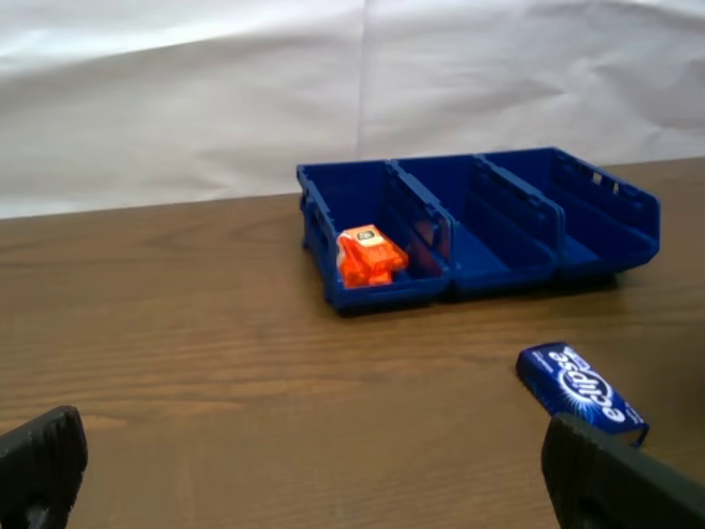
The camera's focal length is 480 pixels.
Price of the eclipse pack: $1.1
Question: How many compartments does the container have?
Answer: There are three compartments.

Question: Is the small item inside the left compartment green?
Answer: No, the item in the left compartment is orange.

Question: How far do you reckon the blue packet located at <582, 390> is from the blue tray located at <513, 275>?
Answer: A string stretched from the blue packet located at <582, 390> to the blue tray located at <513, 275> would measure 5.1 in.

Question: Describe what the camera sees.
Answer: A plastic container and a small packet rest on a brown wood-grain table, with a white sheet-like backdrop behind them. Dark gripper fingers show at the lower left and lower right corners.

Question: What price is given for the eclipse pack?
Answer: The eclipse pack is priced at $1.1.

